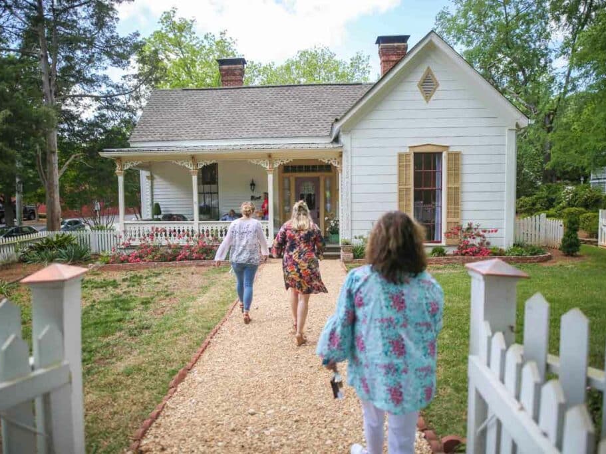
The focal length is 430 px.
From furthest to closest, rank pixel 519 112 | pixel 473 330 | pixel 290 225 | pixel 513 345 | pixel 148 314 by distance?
1. pixel 519 112
2. pixel 148 314
3. pixel 290 225
4. pixel 473 330
5. pixel 513 345

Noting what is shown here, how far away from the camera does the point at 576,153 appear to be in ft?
64.7

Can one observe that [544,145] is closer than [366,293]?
No

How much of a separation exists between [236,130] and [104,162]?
1063cm

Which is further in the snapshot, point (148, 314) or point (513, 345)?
point (148, 314)

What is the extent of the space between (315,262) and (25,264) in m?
12.0

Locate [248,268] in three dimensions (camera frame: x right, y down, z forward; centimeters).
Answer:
(-82, 62, 639)

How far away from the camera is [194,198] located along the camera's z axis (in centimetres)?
1403

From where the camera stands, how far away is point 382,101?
1256cm

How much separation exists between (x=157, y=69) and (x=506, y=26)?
2025cm

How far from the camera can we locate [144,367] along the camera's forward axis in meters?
4.82

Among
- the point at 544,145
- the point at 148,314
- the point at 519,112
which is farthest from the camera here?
the point at 544,145

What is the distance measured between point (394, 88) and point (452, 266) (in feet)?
17.5

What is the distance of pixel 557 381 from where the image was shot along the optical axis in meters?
1.72

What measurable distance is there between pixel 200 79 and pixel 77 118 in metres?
13.4

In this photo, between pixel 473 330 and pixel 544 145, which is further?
pixel 544 145

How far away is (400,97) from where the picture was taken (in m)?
12.6

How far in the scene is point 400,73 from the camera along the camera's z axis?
12.3 metres

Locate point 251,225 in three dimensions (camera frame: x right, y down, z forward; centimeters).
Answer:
(-77, -2, 637)

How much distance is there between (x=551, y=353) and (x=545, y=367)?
138 inches

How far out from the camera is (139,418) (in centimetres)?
370

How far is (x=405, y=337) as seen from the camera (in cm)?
231

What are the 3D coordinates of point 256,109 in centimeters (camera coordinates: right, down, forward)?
(-198, -499, 1810)
